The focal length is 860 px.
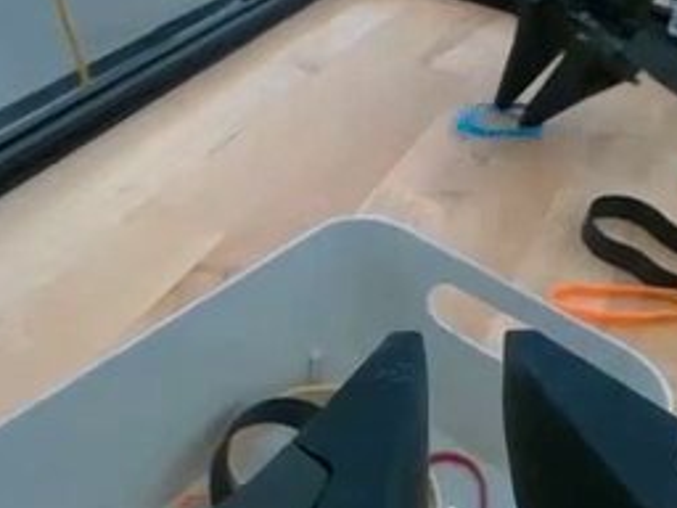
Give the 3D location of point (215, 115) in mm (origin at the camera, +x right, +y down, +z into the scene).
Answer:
(-75, -86, 530)

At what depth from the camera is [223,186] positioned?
47.0 cm

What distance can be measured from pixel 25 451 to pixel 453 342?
0.501 ft

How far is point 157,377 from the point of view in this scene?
0.275m

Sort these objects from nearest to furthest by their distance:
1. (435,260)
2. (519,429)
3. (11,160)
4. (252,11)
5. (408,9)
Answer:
1. (519,429)
2. (435,260)
3. (11,160)
4. (252,11)
5. (408,9)

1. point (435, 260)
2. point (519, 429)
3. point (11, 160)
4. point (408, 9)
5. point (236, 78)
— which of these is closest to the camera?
point (519, 429)

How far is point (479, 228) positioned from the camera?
1.524ft

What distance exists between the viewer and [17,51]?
2370 mm

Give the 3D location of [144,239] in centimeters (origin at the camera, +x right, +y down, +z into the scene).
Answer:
(-9.4, -0.8, 42.5)

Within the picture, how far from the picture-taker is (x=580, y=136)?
56.7 cm

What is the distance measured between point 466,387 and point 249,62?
0.348 m

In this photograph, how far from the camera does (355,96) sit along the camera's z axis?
572 millimetres

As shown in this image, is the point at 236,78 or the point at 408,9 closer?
the point at 236,78

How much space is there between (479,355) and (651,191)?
26.0 cm

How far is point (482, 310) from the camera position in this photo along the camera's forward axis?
1.345 ft

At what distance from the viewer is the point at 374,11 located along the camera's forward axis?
0.700m

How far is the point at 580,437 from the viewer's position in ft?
0.247

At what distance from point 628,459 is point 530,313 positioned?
0.228m

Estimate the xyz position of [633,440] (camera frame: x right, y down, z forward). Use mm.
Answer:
(25, 16, 73)

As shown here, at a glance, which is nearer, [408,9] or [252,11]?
[252,11]

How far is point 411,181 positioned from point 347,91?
11.2 cm

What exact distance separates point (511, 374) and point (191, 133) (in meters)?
0.432
